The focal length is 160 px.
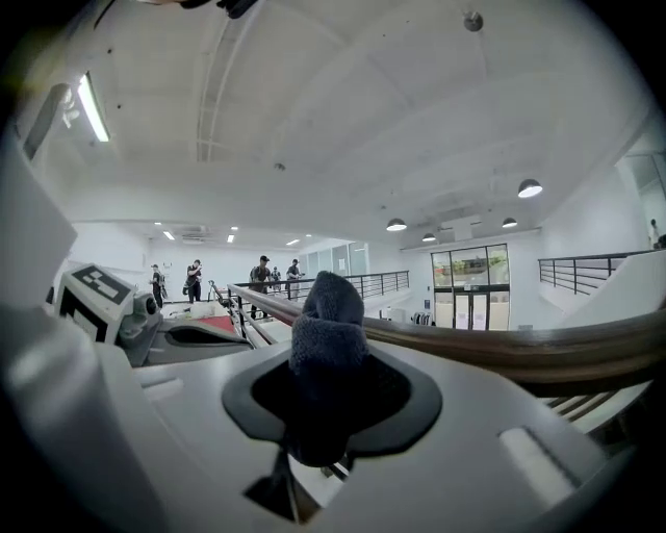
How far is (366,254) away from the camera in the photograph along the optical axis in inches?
227.96

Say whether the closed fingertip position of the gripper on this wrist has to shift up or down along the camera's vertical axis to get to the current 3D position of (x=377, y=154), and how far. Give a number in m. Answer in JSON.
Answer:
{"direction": "up", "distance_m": 2.284}

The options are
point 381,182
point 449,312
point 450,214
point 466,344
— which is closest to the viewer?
point 466,344

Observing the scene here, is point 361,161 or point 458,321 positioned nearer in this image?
point 361,161

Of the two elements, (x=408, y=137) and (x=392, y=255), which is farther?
(x=392, y=255)

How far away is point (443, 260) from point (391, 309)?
366.4 centimetres

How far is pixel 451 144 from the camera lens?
2301mm

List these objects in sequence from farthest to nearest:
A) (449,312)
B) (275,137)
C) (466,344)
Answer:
(449,312) → (275,137) → (466,344)

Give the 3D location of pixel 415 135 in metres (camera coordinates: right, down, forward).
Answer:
(1.494, -2.380, 2.299)

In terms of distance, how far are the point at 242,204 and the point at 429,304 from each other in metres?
8.164

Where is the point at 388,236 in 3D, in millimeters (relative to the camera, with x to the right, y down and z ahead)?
(2170, -1064, 6272)

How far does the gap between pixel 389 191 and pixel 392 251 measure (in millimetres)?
3511

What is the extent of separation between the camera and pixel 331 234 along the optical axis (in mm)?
4289

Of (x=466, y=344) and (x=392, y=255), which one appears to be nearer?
(x=466, y=344)

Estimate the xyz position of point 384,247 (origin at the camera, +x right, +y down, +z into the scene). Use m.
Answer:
(2.073, -0.657, 6.556)

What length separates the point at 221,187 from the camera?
232.9 centimetres

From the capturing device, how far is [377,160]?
3.008 meters

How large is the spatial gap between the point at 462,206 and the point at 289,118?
5865 mm

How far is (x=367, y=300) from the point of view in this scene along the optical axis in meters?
5.105

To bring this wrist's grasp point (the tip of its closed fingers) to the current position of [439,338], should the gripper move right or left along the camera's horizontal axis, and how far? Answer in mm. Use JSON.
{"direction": "right", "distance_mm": 161}

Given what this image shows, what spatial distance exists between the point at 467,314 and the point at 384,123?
780.2 centimetres

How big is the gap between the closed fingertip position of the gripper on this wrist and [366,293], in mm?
5643

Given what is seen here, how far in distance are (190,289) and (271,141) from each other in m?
4.875

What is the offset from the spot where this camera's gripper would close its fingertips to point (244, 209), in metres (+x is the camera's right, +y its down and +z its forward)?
(-1.774, -1.077, 2.612)

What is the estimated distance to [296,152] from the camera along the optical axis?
264.7 cm

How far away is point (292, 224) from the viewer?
351.8cm

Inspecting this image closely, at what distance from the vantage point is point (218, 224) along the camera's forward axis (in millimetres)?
2395
